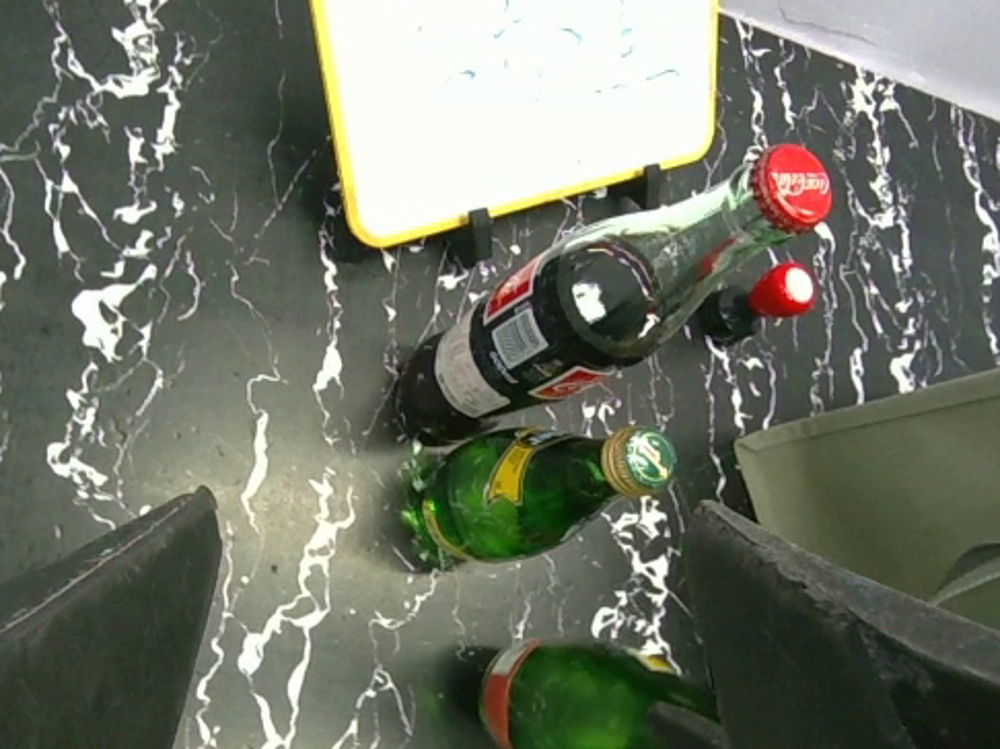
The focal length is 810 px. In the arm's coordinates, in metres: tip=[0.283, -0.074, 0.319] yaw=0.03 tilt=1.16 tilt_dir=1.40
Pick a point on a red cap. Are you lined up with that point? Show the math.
Red cap: pixel (791, 182)
Spot straight below the gripper: (214, 577)
Gap right in the image ≈ 0.116 m
Gap up in the image ≈ 0.107 m
Image right, in the arm's axes = (cos(yaw), sin(yaw)) = (cos(0.03), sin(0.03)) = (1.000, 0.030)
Image up, in the arm's axes = (-sin(yaw), cos(yaw)) = (-0.030, 1.000)
Move = gap right × image right + gap up × image up = 0.116 × (1.000, 0.030) + 0.107 × (-0.030, 1.000) = (0.113, 0.110) m
New position = tip + move = (0.283, -0.074) + (0.113, 0.110) = (0.396, 0.036) m
Distance to move = √(0.113² + 0.110²) = 0.158 m
Lined up (within 0.02 m)? 0.158 ≥ 0.02, so no
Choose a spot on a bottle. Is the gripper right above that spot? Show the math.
Bottle: pixel (585, 309)
Spot straight below the gripper: (214, 577)
Gap right in the image ≈ 0.103 m
Gap up in the image ≈ 0.097 m
Image right, in the arm's axes = (cos(yaw), sin(yaw)) = (cos(0.03), sin(0.03)) = (1.000, 0.030)
Image up, in the arm's axes = (-sin(yaw), cos(yaw)) = (-0.030, 1.000)
Move = gap right × image right + gap up × image up = 0.103 × (1.000, 0.030) + 0.097 × (-0.030, 1.000) = (0.100, 0.100) m
New position = tip + move = (0.283, -0.074) + (0.100, 0.100) = (0.383, 0.026) m
Distance to move = √(0.100² + 0.100²) = 0.141 m
Lined up (within 0.02 m)? 0.141 ≥ 0.02, so no
